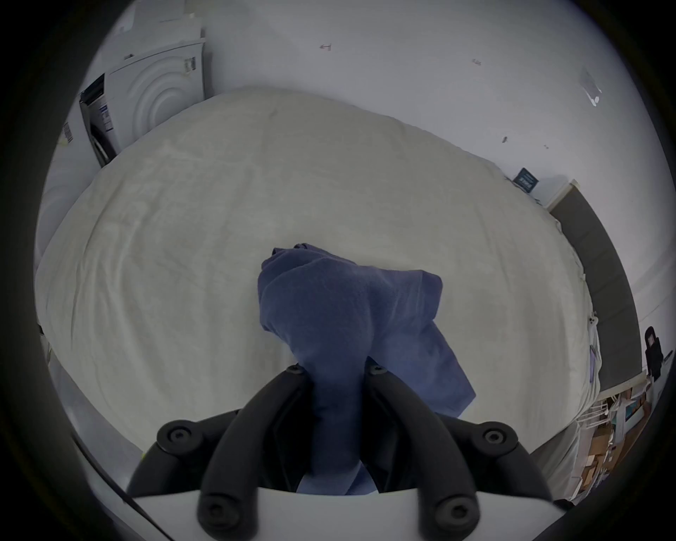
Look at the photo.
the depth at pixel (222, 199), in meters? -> 0.259 m
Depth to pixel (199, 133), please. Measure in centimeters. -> 34.4 cm
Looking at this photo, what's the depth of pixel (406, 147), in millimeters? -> 496 mm
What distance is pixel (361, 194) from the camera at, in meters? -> 0.323 m
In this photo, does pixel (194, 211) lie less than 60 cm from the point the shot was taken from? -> yes
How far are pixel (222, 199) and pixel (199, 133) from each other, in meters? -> 0.308 m
